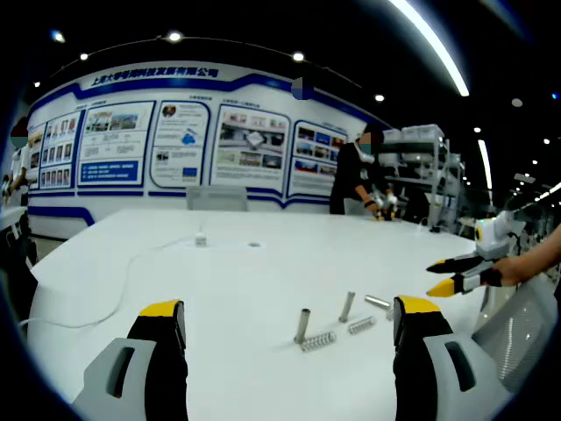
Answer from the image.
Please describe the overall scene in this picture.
A large white table fills the middle of a room with a dark ceiling and bright lights. A few metal pins and springs lie on the table, with yellow-tipped gripper fingers in the foreground. Behind it is a curved wall covered in display panels, and a person in dark clothes stands near some shelves.
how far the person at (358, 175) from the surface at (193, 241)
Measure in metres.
about 1.41 metres
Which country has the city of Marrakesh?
Morocco
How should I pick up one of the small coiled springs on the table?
Grip it gently without squashing it.
